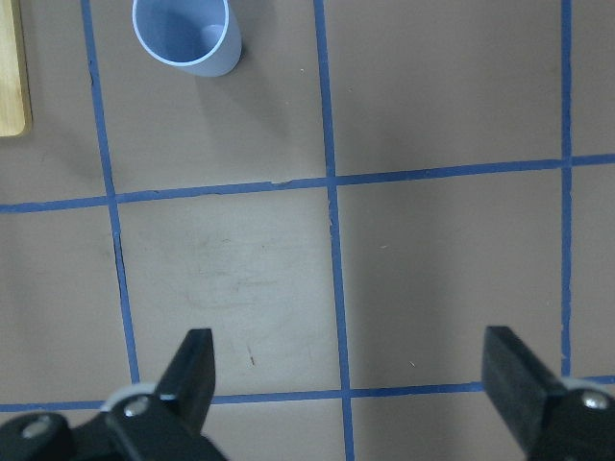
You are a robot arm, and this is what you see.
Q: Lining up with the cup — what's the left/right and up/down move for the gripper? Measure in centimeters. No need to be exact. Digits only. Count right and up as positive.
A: -14, 17
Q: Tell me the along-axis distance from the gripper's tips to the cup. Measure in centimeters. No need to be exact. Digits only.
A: 33
